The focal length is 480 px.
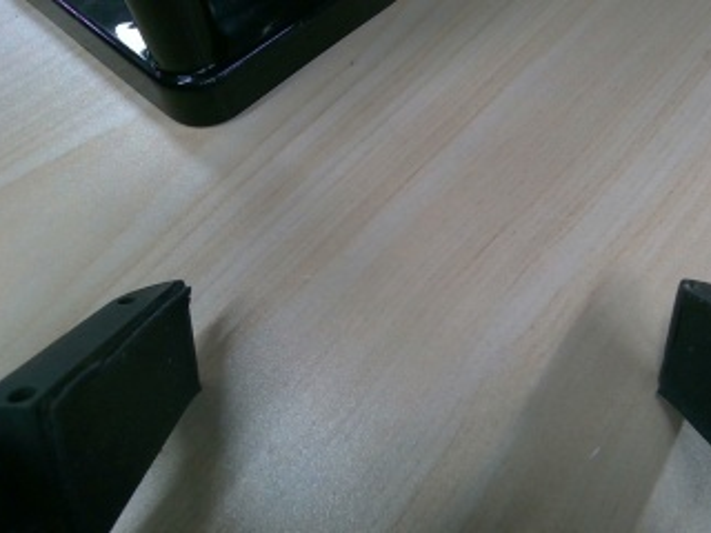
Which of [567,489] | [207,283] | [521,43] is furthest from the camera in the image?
[521,43]

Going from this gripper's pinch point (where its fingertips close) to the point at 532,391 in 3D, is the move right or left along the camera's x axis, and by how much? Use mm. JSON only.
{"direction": "right", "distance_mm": 20}

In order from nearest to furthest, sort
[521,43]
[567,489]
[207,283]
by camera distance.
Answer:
[567,489] → [207,283] → [521,43]

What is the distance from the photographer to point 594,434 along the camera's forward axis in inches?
3.58

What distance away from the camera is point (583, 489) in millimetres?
87

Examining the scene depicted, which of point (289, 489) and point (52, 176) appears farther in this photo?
point (52, 176)

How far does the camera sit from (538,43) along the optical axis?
13.9 centimetres

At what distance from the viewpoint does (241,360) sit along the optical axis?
0.101 meters

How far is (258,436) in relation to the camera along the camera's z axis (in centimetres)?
9.4

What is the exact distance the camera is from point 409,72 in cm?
13.5

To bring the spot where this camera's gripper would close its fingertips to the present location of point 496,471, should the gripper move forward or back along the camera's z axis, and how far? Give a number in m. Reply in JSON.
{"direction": "back", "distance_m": 0.024}

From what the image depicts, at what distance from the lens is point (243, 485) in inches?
3.55

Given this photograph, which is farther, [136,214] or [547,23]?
[547,23]

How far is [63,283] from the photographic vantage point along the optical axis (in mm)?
110

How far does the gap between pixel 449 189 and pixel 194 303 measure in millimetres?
65

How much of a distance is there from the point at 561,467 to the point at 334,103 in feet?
0.336

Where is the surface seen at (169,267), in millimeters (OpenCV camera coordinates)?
(-42, 0, 111)

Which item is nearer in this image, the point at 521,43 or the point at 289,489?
the point at 289,489

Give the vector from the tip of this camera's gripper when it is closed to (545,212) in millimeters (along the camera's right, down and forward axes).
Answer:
(30, -21, 1)

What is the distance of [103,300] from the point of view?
0.106 metres

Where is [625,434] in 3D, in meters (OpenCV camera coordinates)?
(0.053, 0.033, 0.091)

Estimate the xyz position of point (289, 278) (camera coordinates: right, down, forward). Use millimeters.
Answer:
(-14, 3, 108)

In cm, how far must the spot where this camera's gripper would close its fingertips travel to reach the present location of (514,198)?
3.3

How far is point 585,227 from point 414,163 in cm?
4.4

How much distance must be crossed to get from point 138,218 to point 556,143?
106 millimetres

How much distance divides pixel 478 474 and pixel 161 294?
6.5 centimetres

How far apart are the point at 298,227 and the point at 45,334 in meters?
0.058
